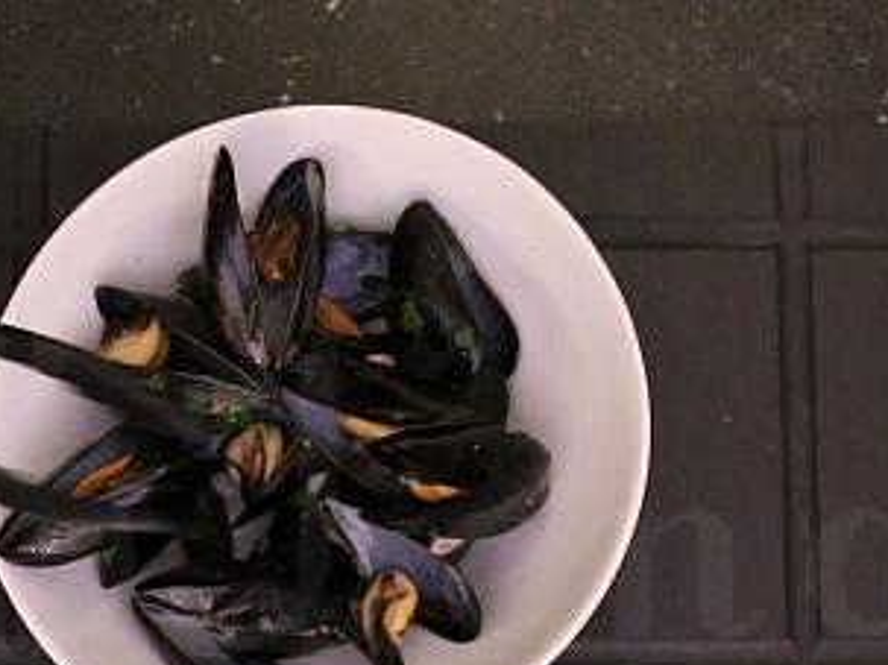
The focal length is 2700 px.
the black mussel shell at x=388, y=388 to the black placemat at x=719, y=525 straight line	136 mm
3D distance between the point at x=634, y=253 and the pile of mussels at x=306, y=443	141 mm
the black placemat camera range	860 mm
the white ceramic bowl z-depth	800 mm
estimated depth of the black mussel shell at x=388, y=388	794 mm
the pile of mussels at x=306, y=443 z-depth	800 mm
